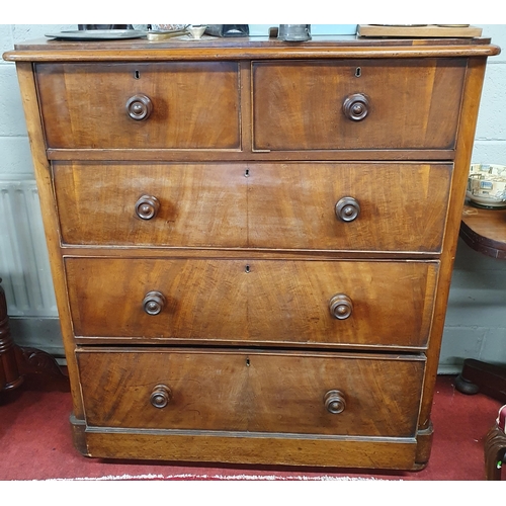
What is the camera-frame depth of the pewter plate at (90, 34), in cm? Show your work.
Edge pixels: (45, 34), (146, 34)
Physical span parallel to the image plane: about 22.5 cm
Apparent span = 146 - 45 = 101 px
Focal length: about 550 px
Depth = focal length * physical span / apparent span = 550 * 22.5 / 101 = 122.5 cm
